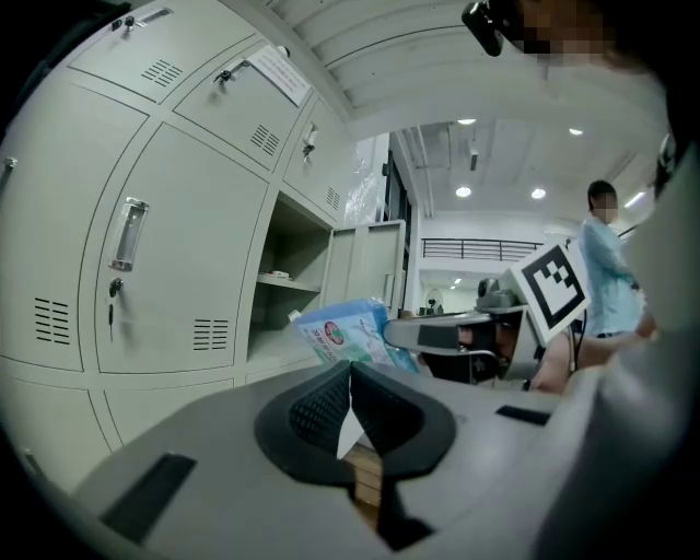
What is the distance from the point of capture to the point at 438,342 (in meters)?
0.13

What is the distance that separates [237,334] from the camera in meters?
0.30

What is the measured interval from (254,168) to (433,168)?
19.716 feet

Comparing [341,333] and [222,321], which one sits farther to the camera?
[222,321]

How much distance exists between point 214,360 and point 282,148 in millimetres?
525

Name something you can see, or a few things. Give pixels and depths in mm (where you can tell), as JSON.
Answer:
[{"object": "person", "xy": [607, 275]}, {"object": "packet", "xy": [347, 331], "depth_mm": 184}]

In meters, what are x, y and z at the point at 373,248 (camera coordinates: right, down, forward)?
(0.071, -0.094, 0.486)

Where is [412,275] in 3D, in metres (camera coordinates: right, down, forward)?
(2.249, -0.179, 5.656)

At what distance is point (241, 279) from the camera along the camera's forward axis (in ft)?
1.00

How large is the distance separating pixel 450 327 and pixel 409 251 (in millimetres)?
6161

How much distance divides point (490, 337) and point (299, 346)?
1.794ft

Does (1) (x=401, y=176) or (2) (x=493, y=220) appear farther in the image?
(2) (x=493, y=220)

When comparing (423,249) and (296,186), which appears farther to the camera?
(423,249)

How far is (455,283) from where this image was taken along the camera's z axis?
5.67 m

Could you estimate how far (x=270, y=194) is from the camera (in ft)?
1.13

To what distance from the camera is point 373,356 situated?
18.0cm

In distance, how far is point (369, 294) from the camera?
1.538 feet

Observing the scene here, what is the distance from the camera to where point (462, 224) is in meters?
5.63
